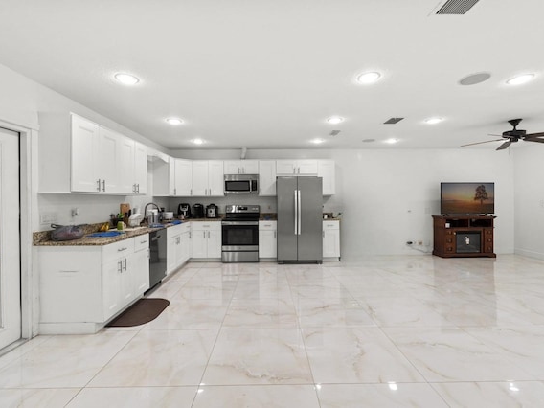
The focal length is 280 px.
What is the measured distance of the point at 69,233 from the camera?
9.21 feet

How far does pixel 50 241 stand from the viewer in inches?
108

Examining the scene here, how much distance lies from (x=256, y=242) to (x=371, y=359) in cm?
382

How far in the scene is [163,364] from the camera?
218cm

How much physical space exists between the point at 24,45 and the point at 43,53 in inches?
4.9

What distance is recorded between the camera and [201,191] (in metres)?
6.05

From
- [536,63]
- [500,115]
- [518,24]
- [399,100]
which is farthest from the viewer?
[500,115]

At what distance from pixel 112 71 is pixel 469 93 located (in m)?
3.77

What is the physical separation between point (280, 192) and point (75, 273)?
3749mm

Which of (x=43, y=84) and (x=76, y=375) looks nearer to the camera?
(x=76, y=375)

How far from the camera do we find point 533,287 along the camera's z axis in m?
4.04

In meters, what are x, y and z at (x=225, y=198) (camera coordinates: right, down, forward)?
(-1.09, -0.12, 6.45)

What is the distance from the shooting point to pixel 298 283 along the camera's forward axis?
440 cm

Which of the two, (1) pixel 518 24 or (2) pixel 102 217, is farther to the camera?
(2) pixel 102 217

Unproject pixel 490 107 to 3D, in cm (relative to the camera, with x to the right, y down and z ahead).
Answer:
(288, -126, 364)

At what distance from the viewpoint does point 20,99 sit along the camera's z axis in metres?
2.58

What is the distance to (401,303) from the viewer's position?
3.49 metres

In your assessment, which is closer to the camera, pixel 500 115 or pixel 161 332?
pixel 161 332

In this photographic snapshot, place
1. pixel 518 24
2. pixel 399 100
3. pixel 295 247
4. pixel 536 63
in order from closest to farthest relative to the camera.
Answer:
pixel 518 24 → pixel 536 63 → pixel 399 100 → pixel 295 247

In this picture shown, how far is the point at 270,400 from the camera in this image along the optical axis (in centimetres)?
177

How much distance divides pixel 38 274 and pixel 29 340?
61 cm

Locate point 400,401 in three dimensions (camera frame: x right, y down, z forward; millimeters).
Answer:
(819, 1257, 1757)

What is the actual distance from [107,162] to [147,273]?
1.54 metres
